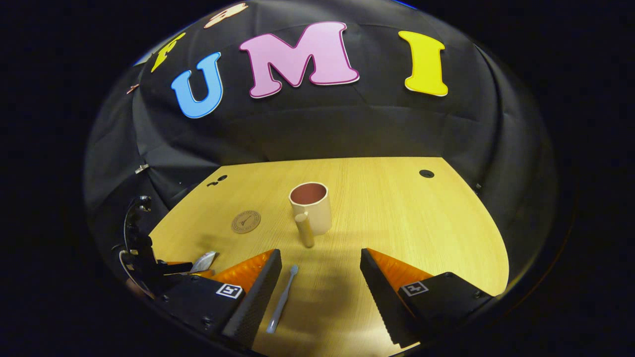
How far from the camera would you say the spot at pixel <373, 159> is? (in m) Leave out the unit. 0.561
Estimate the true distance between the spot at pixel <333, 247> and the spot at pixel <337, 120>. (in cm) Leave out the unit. 43.0
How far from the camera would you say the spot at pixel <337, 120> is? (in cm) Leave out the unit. 49.0
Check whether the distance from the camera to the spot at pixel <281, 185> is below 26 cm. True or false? false
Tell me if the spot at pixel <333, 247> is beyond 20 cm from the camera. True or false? true
